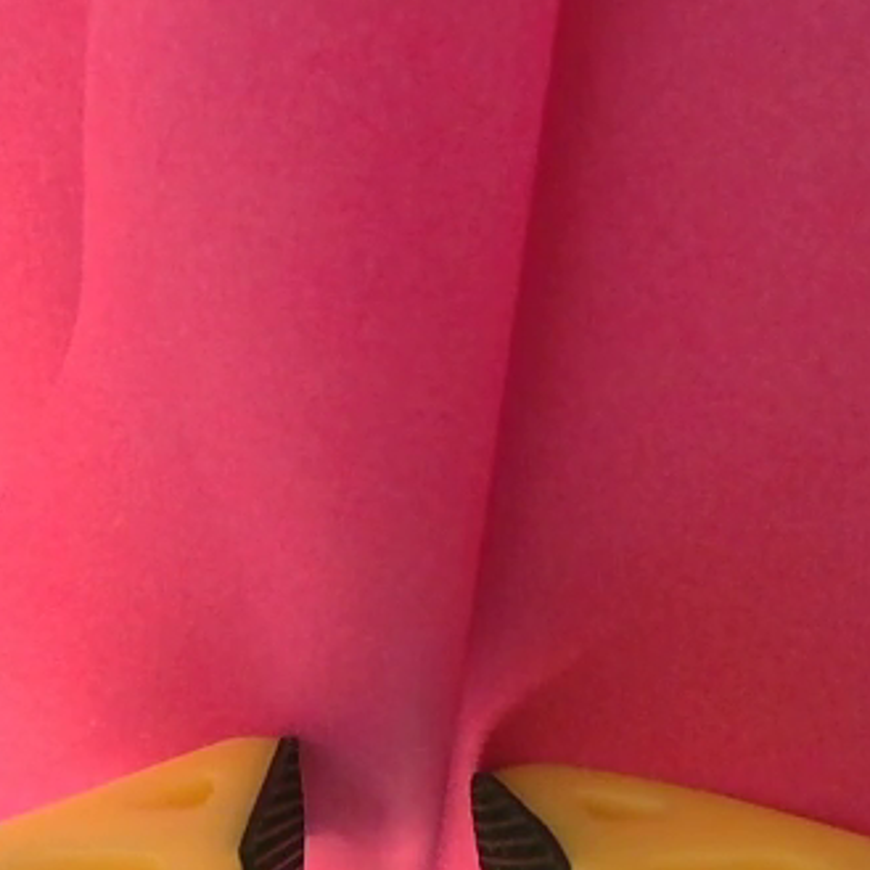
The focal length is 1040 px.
left or right from the gripper to the paper at pixel (596, 358):
Right
wrist frame vert delta from the tool axis to the paper at pixel (596, 358):
2in up
